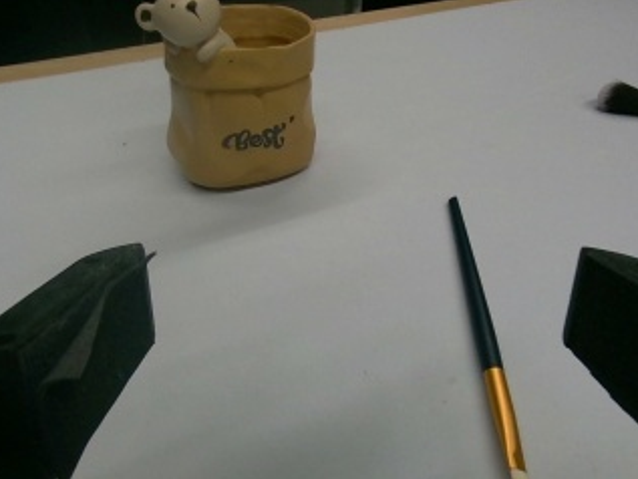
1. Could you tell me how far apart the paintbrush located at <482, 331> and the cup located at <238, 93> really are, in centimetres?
About 15.2 cm.
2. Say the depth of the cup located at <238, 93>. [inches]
I'd estimate 8.2 in.
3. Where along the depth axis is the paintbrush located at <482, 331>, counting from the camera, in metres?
The camera is 0.177 m from the paintbrush located at <482, 331>.
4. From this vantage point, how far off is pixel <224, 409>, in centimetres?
Approximately 15.4 cm.
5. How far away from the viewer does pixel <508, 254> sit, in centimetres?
Roughly 21.4 cm.
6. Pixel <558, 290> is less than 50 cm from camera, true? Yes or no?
Yes.
